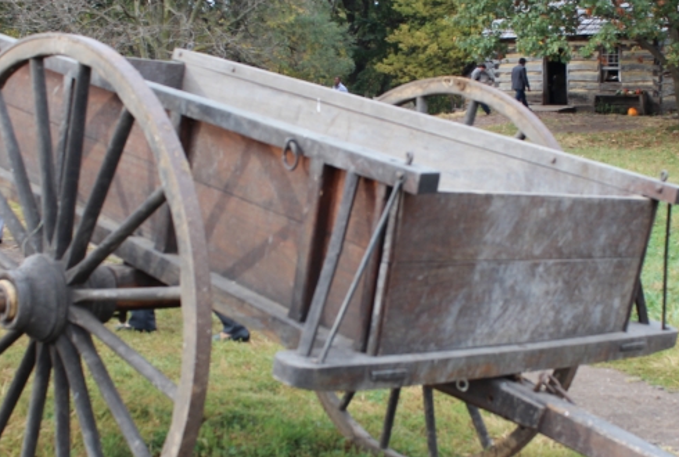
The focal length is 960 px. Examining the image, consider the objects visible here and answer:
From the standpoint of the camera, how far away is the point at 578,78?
2479 centimetres

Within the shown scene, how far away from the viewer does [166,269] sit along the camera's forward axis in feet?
9.91

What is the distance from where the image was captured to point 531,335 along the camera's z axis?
280 centimetres

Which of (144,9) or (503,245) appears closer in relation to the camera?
(503,245)

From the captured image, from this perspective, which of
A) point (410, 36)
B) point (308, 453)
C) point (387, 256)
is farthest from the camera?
point (410, 36)

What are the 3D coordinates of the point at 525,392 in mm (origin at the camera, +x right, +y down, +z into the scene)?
(547, 482, 2796)

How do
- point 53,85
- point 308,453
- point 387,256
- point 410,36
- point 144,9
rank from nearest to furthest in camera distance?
1. point 387,256
2. point 53,85
3. point 308,453
4. point 144,9
5. point 410,36

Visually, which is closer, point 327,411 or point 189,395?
point 189,395

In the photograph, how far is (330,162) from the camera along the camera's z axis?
98.3 inches

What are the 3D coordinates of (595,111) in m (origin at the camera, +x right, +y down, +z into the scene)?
(6.39, -2.92, 23.98)

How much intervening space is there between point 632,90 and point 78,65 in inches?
874

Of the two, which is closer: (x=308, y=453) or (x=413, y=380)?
(x=413, y=380)

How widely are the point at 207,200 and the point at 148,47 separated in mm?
18711

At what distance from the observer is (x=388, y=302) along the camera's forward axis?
2.47 m

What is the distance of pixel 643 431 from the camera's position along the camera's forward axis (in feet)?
15.8

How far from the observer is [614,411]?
5091 millimetres

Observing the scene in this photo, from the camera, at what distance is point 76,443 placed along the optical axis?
4.21 meters

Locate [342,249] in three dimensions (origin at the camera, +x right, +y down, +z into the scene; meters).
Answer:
(0.01, 0.06, 2.58)

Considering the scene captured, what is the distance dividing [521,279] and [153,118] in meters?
1.12

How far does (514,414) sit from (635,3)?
15356 mm

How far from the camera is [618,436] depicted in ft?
8.30

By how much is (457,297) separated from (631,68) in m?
22.5

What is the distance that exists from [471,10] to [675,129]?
184 inches
